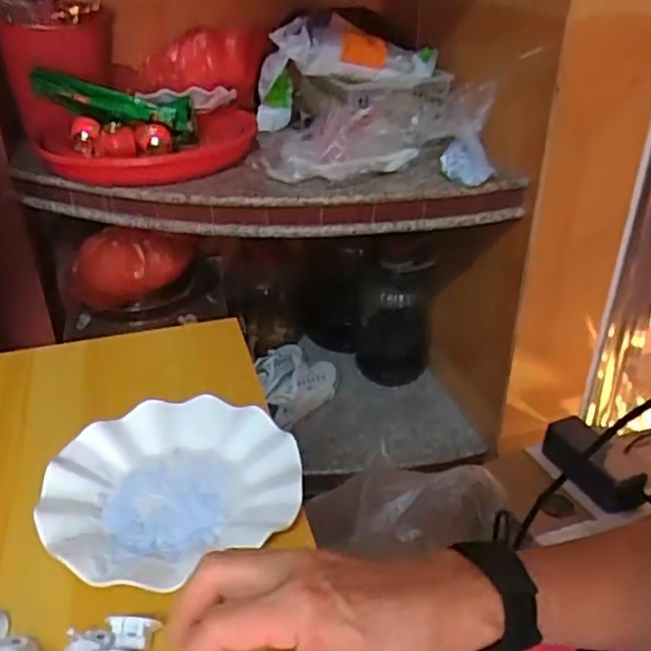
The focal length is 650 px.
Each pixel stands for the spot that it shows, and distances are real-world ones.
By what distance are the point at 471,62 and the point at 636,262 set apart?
425 mm

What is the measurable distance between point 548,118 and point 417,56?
0.793ft

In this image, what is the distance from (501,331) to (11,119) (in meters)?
1.01

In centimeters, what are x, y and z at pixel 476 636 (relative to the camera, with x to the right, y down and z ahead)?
(7.2, 14.8, 31.1)

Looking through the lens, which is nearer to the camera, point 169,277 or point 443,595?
point 443,595

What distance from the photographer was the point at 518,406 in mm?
1368

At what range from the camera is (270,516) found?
0.46 metres

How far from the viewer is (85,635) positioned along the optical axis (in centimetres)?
38.3

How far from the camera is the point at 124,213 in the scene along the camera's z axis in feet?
3.34

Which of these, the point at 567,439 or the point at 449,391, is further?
the point at 449,391

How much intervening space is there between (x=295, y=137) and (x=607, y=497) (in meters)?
0.69

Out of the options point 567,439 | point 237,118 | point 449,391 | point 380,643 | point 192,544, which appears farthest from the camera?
point 449,391

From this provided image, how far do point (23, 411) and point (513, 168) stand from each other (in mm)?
717

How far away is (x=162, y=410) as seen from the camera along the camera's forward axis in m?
0.56

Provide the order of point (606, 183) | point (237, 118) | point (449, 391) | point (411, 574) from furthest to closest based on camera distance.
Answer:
point (449, 391) → point (237, 118) → point (606, 183) → point (411, 574)

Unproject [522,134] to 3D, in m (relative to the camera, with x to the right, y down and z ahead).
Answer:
(0.274, -0.266, 0.911)

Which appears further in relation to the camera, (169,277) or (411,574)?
(169,277)

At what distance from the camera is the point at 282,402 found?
1298 mm

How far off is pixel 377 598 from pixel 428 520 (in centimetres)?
53.1

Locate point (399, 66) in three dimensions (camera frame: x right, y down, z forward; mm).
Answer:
(118, -410, 1037)

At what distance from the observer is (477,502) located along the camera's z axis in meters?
0.82

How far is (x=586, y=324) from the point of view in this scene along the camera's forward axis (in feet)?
4.14

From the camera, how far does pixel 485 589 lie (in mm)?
323
